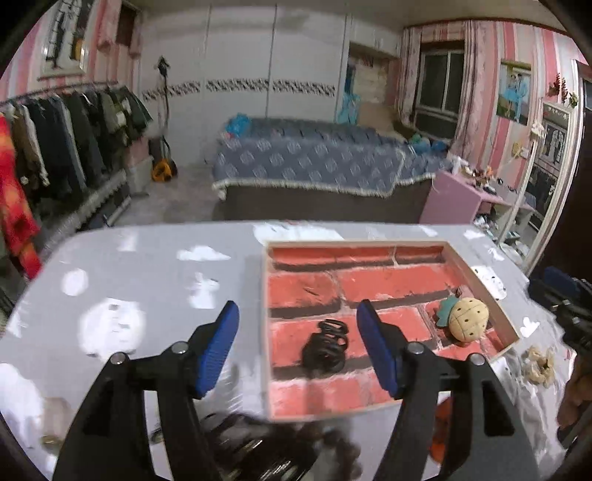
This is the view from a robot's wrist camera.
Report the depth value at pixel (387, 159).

144.5 centimetres.

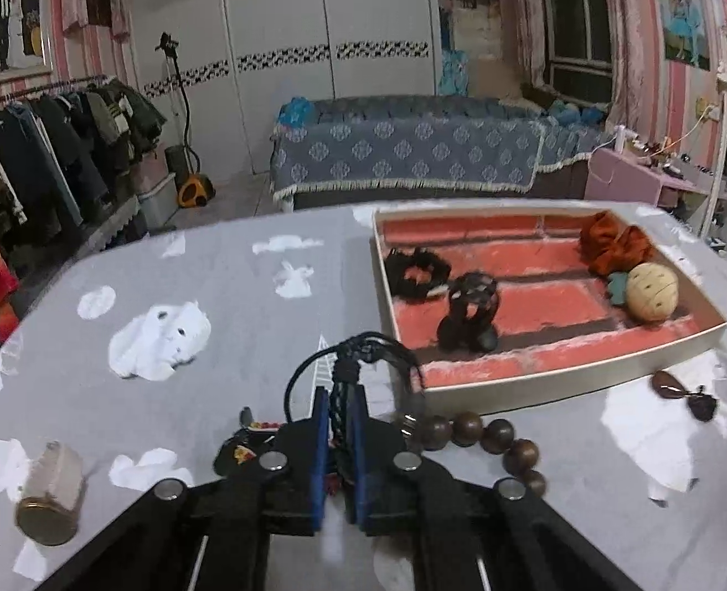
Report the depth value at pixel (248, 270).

34.4 centimetres.

